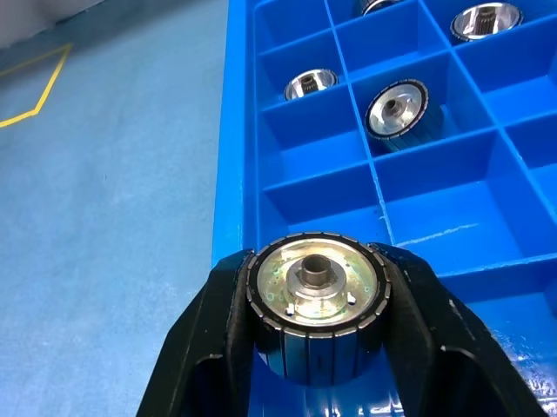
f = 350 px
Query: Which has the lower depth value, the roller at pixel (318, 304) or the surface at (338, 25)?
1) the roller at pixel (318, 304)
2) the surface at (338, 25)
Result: 1)
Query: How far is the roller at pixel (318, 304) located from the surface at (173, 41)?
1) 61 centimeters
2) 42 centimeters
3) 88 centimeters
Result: 2)
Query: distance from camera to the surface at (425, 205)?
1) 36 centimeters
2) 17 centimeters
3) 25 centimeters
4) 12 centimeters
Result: 2)
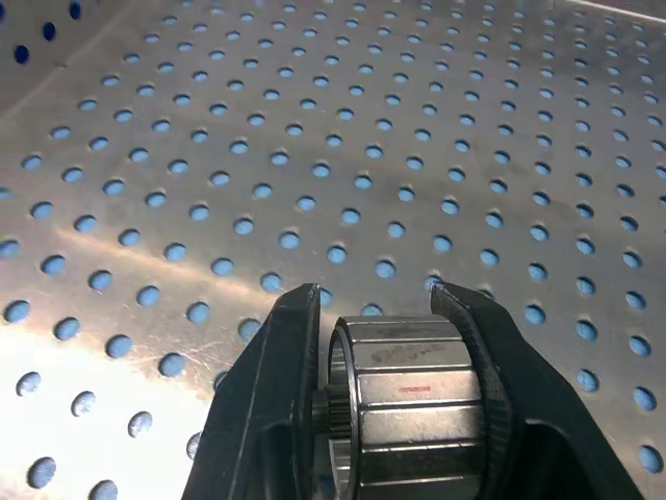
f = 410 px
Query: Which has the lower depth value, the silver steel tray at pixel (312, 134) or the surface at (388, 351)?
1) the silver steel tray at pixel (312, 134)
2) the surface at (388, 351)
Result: 2)
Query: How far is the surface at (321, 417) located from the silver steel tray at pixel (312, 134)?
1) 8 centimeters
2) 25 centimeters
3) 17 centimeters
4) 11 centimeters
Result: 4)
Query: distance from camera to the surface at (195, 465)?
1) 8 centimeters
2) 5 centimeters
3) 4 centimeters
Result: 2)
